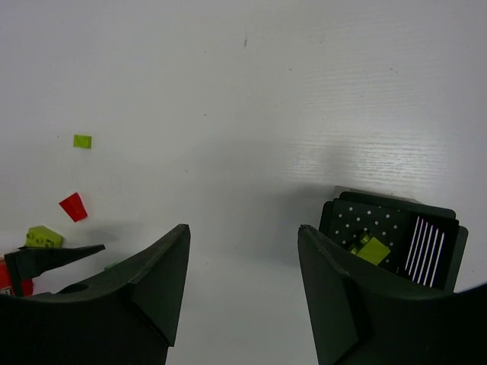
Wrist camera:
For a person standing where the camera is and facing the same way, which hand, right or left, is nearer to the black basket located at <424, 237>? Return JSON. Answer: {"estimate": "right"}
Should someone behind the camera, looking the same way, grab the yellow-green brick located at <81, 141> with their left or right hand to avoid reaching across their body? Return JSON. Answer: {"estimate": "left"}
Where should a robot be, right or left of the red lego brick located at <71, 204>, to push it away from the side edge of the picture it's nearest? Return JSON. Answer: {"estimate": "left"}
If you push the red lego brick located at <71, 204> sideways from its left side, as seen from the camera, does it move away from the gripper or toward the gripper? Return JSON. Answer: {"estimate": "toward the gripper"}
